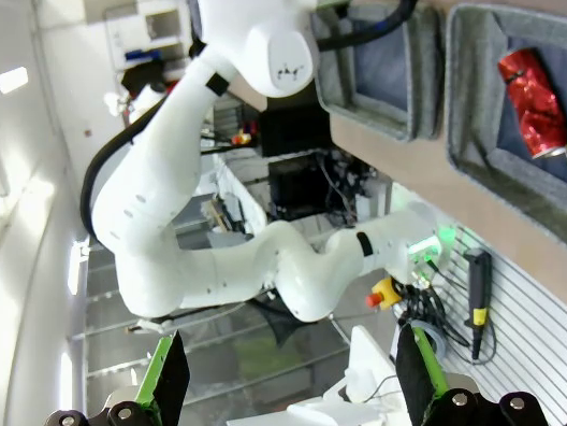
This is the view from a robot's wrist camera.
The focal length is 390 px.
point (x=340, y=384) z distance from camera = 1.31 m.
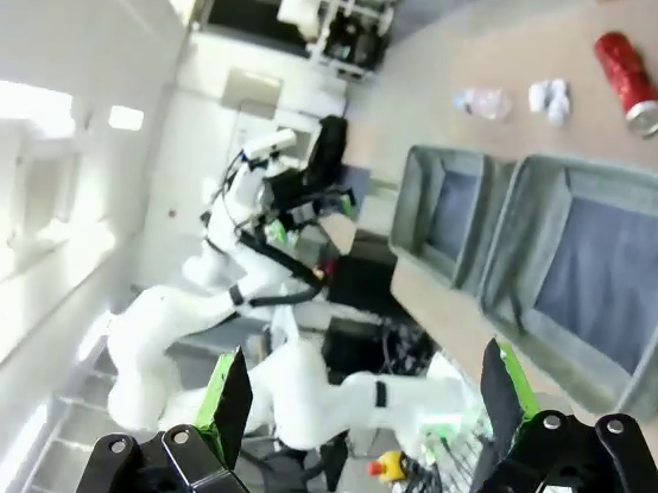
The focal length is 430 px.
point (x=58, y=65) z distance from camera = 2.34 m.
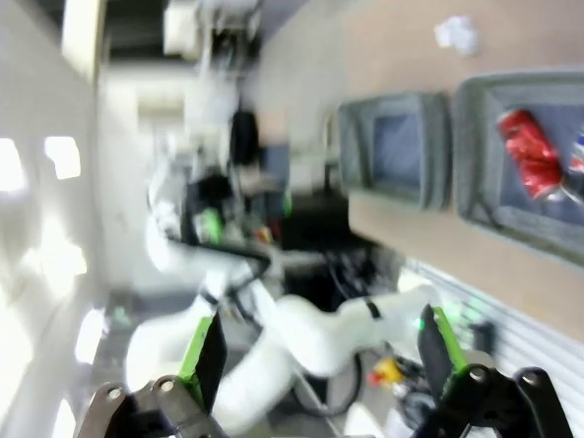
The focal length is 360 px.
point (x=577, y=146) z distance from camera = 0.33 m.
